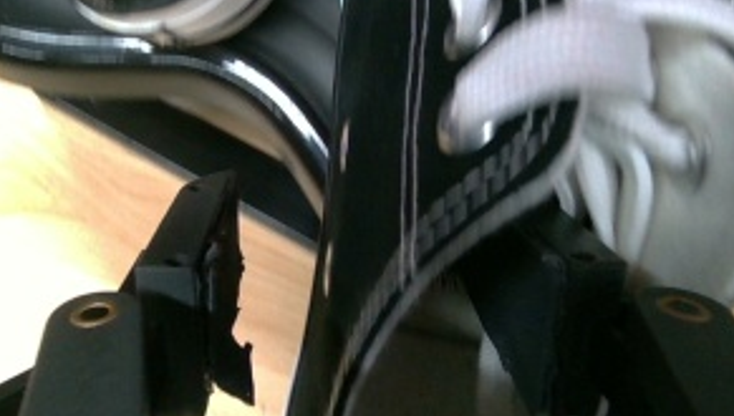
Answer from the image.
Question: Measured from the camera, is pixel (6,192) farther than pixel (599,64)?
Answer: yes

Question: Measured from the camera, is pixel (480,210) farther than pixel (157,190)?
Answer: no

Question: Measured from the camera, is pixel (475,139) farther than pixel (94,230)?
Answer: no

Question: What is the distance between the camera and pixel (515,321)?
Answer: 85 millimeters

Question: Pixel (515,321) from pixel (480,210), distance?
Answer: 17 millimeters

